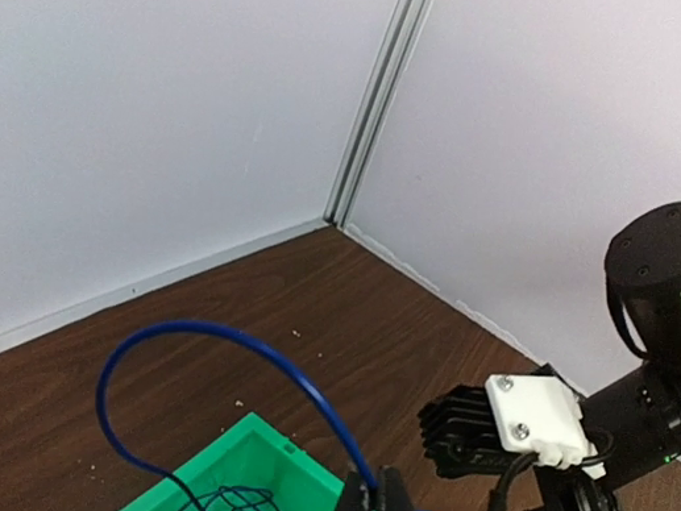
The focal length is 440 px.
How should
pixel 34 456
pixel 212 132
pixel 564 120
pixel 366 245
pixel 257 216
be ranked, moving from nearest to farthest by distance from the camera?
pixel 34 456, pixel 212 132, pixel 564 120, pixel 257 216, pixel 366 245

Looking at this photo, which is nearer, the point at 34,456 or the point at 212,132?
the point at 34,456

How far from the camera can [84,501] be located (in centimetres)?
24.2

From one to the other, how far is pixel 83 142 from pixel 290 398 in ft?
0.941

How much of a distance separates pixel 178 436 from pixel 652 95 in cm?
60.4

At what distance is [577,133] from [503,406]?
44.0 centimetres

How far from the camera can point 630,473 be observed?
17.3 centimetres

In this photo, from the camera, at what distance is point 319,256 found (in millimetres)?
587

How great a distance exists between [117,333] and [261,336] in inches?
5.62

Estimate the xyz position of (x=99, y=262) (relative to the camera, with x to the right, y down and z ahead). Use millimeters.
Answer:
(-243, 7, 403)

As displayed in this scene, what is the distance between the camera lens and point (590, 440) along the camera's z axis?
185 mm

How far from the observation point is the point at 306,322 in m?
0.474

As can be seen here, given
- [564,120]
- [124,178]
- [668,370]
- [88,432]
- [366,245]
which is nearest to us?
[668,370]

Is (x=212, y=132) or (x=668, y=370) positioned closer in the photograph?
(x=668, y=370)

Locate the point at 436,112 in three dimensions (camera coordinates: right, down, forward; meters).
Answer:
(0.133, -0.200, 0.587)

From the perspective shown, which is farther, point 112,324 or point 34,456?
point 112,324

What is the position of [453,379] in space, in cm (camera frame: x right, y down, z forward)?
(12.3, 13.7, 46.1)

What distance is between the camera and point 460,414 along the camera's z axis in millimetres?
167

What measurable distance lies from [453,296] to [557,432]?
1.595 ft

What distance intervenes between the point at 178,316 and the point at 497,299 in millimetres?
429

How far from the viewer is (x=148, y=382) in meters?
0.346

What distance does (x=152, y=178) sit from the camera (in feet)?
1.337

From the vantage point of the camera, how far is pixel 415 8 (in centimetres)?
54.2
